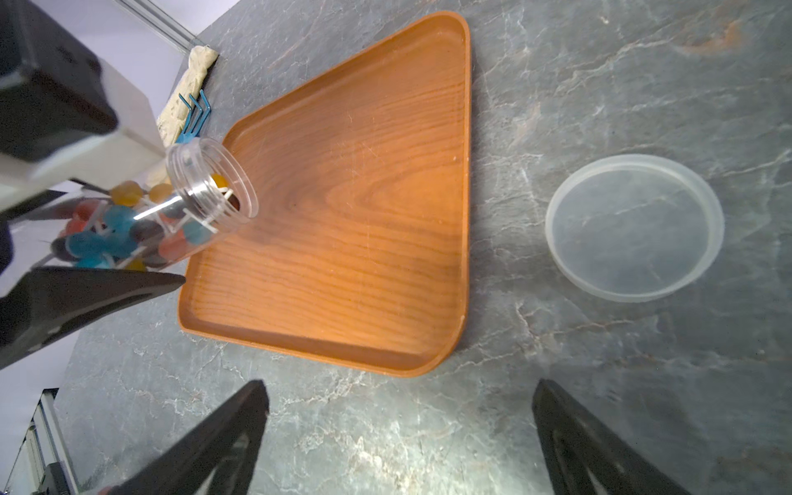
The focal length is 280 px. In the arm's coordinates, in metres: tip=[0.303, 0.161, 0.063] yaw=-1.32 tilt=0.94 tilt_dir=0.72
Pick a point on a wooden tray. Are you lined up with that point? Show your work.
Wooden tray: pixel (364, 193)
Where the gripper would land if lowered straight down: (455, 384)
Offset right in the image: about -0.060 m
Offset up in the image: about 0.113 m
Image right, in the arm's axes = (cos(yaw), sin(yaw)) = (cos(-1.32), sin(-1.32)) = (0.248, -0.969)
Image up, in the arm's axes = (-sin(yaw), cos(yaw)) = (0.969, 0.248)
Move = offset right * image right + offset up * image up = -0.060 * (0.248, -0.969) + 0.113 * (0.969, 0.248) = (0.095, 0.086) m
Goal = tip + move = (0.303, 0.161) + (0.095, 0.086) = (0.398, 0.247) m
Distance to move = sqrt(0.095^2 + 0.086^2) = 0.128 m
Lined up (within 0.02 m)? 0.128 >= 0.02, so no
